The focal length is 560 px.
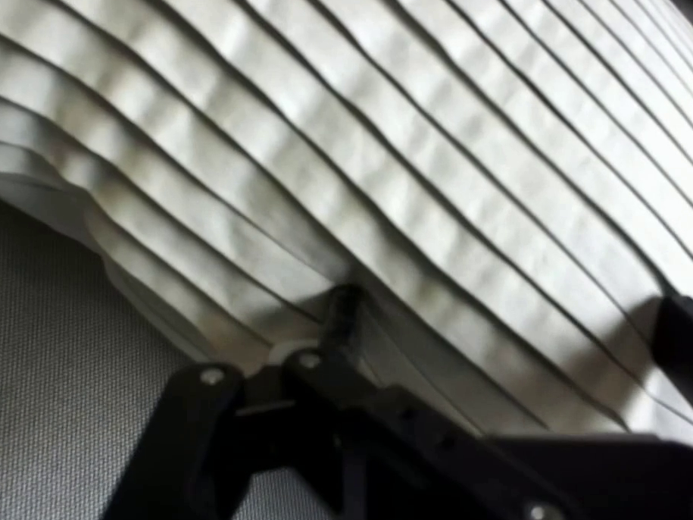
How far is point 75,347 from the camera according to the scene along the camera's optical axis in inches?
9.03

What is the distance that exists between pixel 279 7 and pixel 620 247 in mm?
111

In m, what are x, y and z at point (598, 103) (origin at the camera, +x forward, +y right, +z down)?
(0.153, 0.072, -0.045)

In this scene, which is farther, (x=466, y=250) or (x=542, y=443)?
(x=466, y=250)

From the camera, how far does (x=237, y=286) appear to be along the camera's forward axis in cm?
15.4

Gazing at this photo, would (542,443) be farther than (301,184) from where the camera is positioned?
No

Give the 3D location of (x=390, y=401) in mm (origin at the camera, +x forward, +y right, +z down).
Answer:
(94, 8, 24)

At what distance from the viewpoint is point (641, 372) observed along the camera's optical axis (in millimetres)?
146

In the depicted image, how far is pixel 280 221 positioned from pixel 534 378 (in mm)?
80

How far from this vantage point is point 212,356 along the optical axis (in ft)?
0.538

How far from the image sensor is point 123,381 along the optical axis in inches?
9.02

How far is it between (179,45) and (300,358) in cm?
8.8

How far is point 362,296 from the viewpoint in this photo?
0.498 ft

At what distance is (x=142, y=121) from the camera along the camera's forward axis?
0.485 feet

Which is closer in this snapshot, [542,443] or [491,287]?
[542,443]

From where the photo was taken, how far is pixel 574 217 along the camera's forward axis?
0.147 metres

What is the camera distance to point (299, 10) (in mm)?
144

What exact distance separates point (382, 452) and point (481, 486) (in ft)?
0.063

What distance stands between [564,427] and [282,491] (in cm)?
12.8

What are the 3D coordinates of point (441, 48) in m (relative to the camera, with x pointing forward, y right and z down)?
(0.147, 0.025, -0.057)
